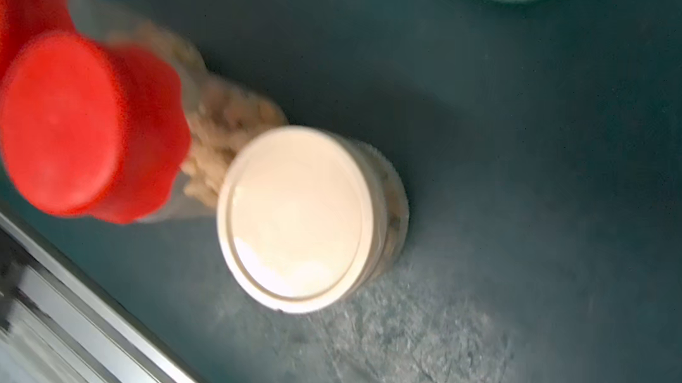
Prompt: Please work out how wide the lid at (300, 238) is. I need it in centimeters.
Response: 8.0 cm

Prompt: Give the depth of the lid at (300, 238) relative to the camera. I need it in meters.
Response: 0.196 m

